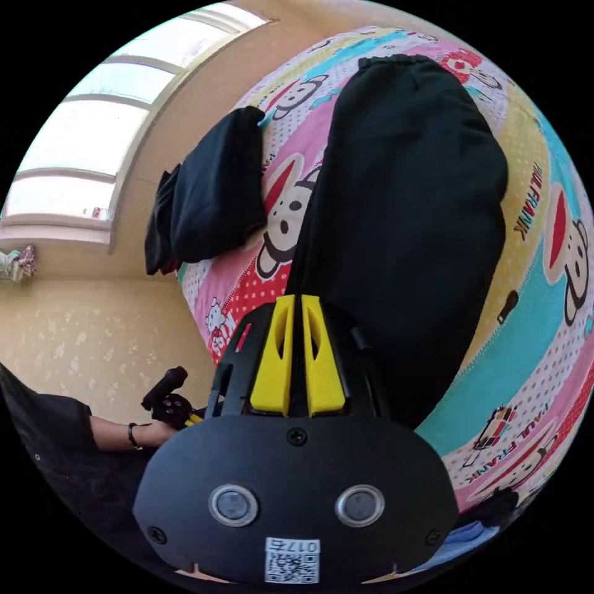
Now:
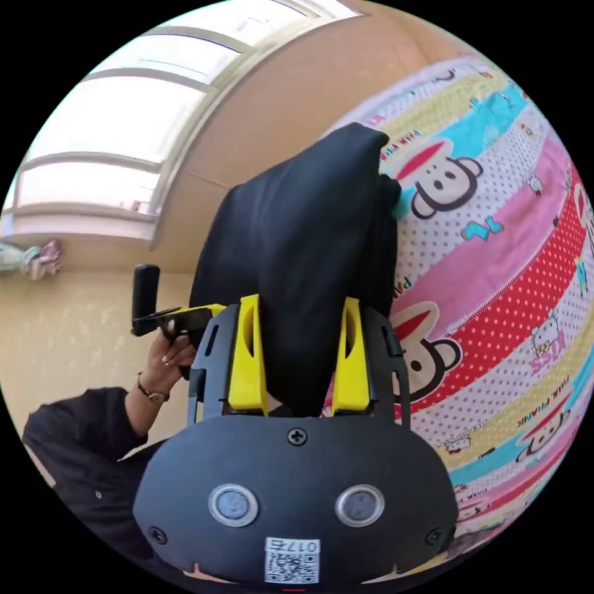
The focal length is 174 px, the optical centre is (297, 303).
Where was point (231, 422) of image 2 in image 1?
on the gripper
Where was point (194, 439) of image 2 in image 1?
on the gripper
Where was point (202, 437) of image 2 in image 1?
on the gripper
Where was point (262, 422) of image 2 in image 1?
on the gripper
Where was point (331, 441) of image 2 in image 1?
on the gripper
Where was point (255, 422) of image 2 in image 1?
on the gripper
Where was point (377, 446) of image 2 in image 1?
on the gripper
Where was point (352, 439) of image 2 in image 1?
on the gripper
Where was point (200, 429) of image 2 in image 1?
on the gripper
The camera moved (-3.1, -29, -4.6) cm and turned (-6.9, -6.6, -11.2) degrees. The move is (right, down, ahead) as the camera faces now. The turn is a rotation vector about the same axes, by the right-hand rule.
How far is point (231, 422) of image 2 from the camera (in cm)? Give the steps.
Match in image 1: it moves with the camera, so can't triangulate
Estimated depth: about 4.7 cm
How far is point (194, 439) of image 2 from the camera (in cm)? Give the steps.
Match in image 1: it moves with the camera, so can't triangulate
Estimated depth: about 4.0 cm
